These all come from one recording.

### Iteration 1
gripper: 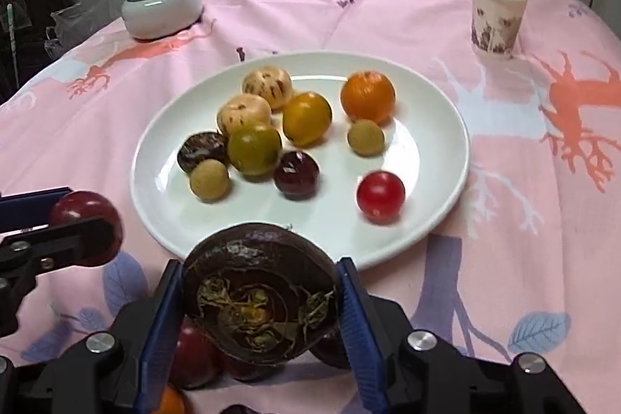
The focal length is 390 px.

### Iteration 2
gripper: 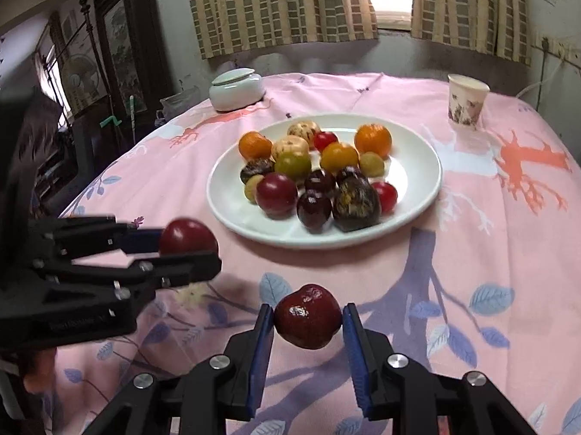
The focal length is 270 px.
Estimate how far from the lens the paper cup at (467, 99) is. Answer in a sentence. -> The camera is 315 millimetres from the paper cup at (467, 99).
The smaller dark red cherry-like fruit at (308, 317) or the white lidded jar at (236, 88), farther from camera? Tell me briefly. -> The white lidded jar.
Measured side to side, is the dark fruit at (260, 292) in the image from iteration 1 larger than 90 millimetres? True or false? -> False.
